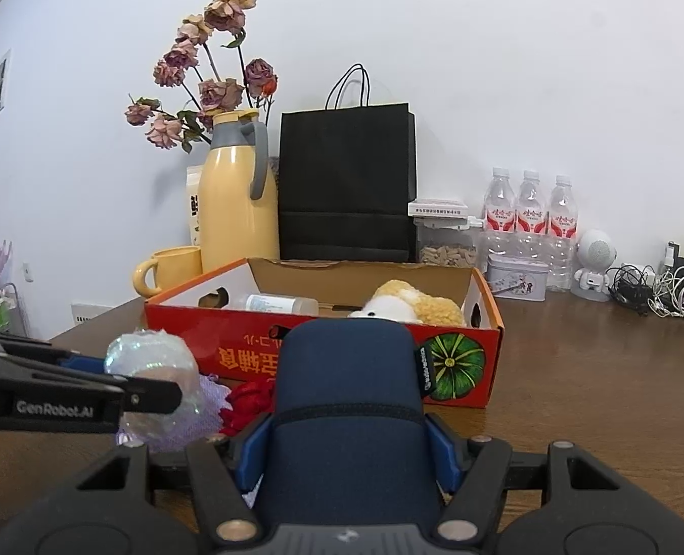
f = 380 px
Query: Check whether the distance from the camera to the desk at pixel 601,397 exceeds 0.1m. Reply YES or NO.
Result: YES
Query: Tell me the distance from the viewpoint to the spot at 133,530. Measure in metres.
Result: 0.045m
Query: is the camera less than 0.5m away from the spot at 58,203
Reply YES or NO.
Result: NO
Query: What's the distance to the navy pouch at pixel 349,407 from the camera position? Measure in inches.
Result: 4.8in
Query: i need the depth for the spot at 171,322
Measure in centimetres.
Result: 33.2cm
